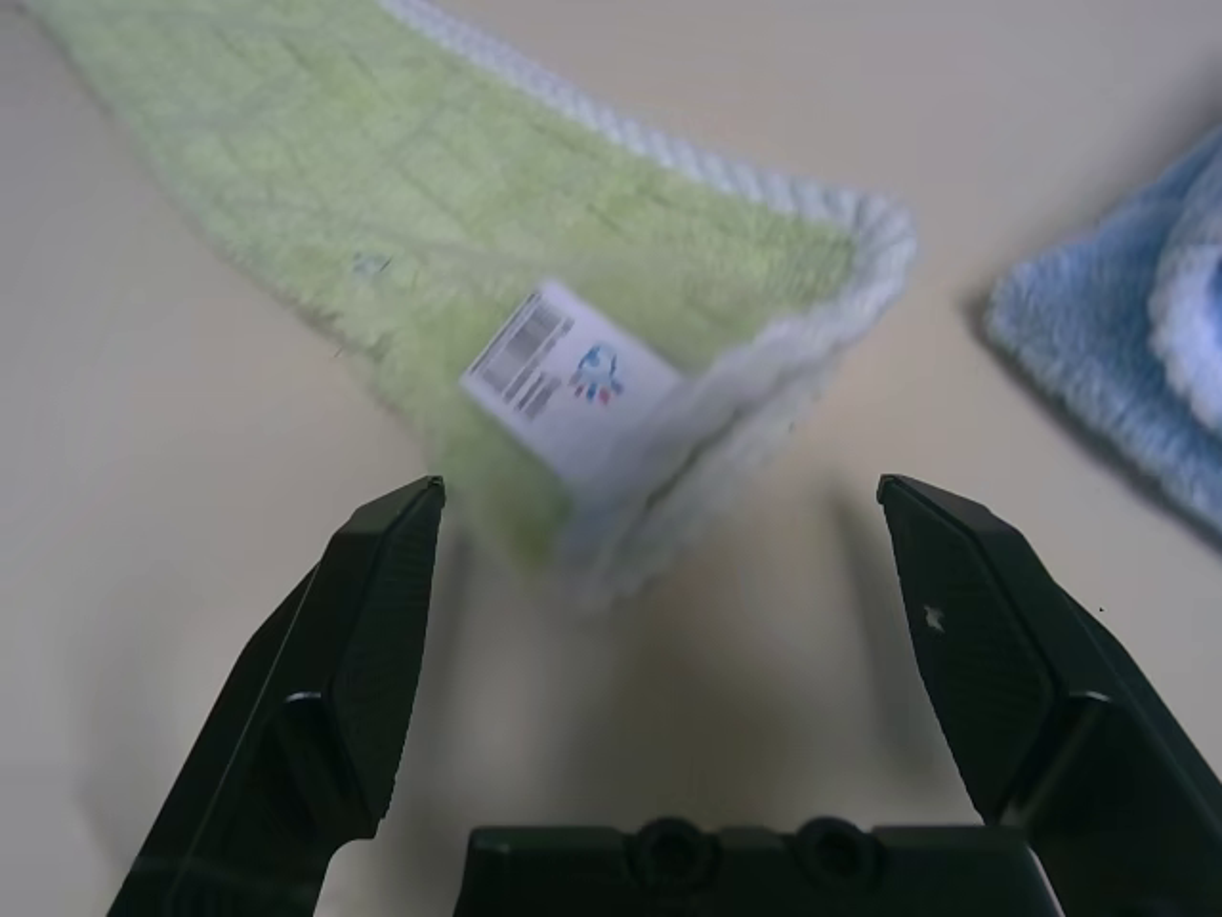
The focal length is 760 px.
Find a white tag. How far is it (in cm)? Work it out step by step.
Position in the image: (564, 354)
Edge pixels: (520, 437), (614, 327)
Apparent span = √((614 − 520)² + (437 − 327)²) = 145 px
Physical span ≈ 3.4 cm
Distance from the camera = focal length × physical span / apparent span = 760 × 3.4 / 145 = 17.8 cm
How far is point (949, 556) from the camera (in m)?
0.10
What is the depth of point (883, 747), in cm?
14.2
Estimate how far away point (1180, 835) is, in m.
0.07
